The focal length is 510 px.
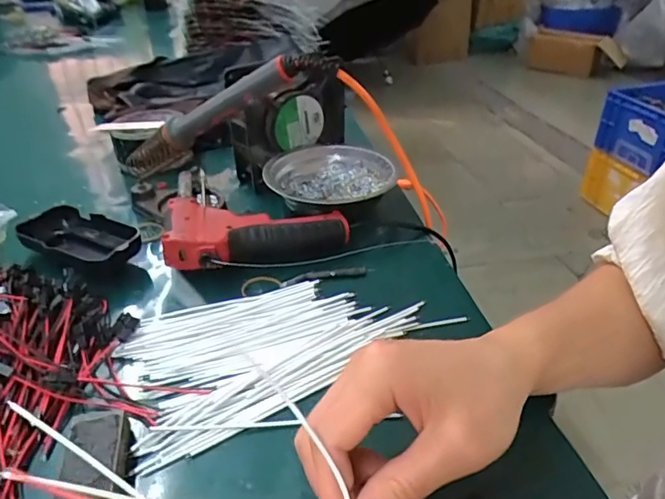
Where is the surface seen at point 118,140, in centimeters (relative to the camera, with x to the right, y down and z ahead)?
(-23.7, -12.1, 56.7)

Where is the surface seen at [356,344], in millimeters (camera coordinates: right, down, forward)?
(16, 63, 340)

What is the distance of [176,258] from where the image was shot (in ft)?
1.301

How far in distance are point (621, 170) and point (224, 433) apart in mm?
1904

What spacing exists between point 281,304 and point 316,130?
23.3 centimetres

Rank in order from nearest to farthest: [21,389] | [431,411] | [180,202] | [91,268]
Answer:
[431,411] < [21,389] < [91,268] < [180,202]

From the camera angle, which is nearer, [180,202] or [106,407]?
[106,407]

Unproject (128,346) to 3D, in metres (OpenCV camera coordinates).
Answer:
(-0.136, 0.064, 0.341)

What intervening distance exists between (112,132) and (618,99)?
5.946 feet

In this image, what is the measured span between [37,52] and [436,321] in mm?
1298

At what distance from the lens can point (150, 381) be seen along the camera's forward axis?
0.322 metres

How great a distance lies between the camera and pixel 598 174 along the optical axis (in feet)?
6.132

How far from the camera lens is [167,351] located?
1.121ft

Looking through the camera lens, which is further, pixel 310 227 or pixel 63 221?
pixel 63 221

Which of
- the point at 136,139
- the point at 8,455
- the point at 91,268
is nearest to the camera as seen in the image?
the point at 8,455

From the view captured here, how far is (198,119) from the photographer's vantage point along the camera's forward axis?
40.2 cm

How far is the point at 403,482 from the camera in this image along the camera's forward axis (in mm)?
206

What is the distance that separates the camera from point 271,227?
1.355ft

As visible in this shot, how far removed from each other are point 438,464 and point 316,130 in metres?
0.398

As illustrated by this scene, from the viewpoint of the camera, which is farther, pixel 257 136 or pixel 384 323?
pixel 257 136

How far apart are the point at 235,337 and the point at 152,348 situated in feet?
0.181

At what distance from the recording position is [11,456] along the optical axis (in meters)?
0.274

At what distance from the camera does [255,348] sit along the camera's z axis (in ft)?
1.120
